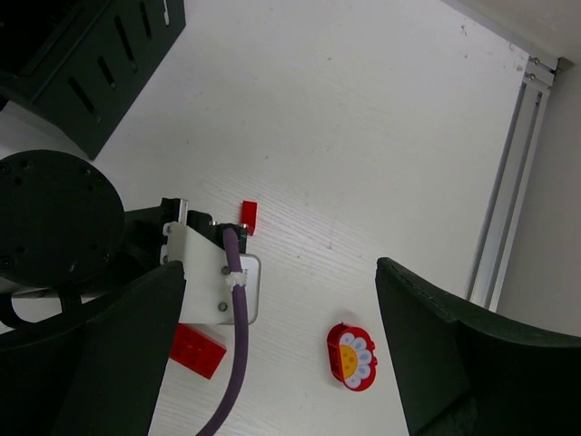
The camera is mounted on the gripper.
The camera depth at the spot at (163, 217) is 8.7 inches.
The estimated depth of the spot at (327, 27) from the camera is 17.7 inches.
The estimated distance from the spot at (327, 27) to the spot at (229, 366) is 16.3 inches.
Of the spot at (535, 52) and the spot at (229, 366), nearest the camera position is the spot at (229, 366).
From the lens, the spot at (477, 40) is about 19.8 inches away.
Of the two, the spot at (243, 45) and the spot at (222, 264), the one nearest the camera is the spot at (222, 264).
